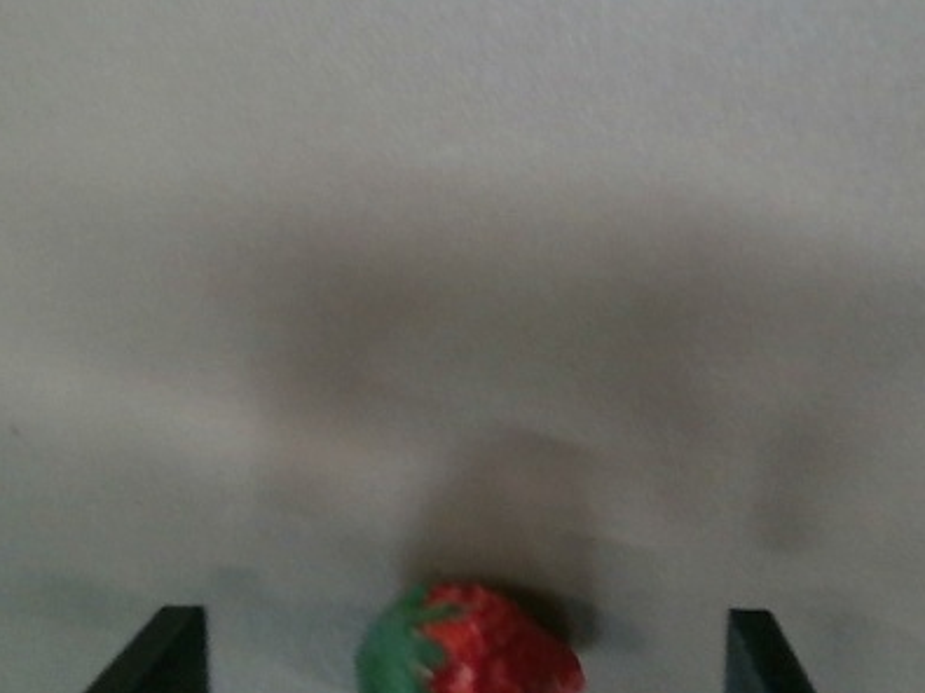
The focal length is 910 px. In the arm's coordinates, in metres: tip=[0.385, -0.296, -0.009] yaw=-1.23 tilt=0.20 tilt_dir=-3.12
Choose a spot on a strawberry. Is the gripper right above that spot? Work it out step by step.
Strawberry: at (462, 677)
Spot straight below the gripper: (467, 631)
Error right in the picture: about 0.002 m
Error up in the picture: about 0.008 m, ignoring height (the point only appears below the landing spot because of the viewpoint)
Picture right, in the arm's axes = (cos(yaw), sin(yaw)) = (cos(-1.23), sin(-1.23)) = (0.334, -0.942)
Picture up, in the arm's axes = (-sin(yaw), cos(yaw)) = (0.942, 0.334)
Move = error right * picture right + error up * picture up = 0.002 * (0.334, -0.942) + 0.008 * (0.942, 0.334) = (0.008, 0.001) m
New position = tip + move = (0.385, -0.296) + (0.008, 0.001) = (0.393, -0.295) m
Length of the move = sqrt(0.008^2 + 0.001^2) = 0.008 m
Lined up (within 0.02 m)? 0.008 < 0.02, so yes
